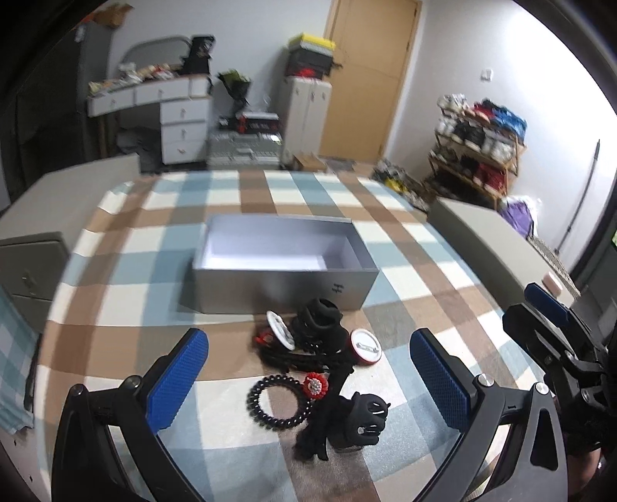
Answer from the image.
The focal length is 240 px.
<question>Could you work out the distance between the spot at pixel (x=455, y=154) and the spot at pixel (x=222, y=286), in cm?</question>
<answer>176.5 cm</answer>
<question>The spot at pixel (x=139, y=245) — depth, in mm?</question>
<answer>283 mm</answer>
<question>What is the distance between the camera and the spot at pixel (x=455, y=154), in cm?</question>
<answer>132.0 cm</answer>
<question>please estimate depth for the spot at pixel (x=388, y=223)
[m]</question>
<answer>0.454 m</answer>
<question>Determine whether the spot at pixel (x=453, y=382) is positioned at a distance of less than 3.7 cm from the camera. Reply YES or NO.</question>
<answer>NO</answer>
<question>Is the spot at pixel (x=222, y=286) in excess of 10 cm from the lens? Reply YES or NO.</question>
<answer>YES</answer>
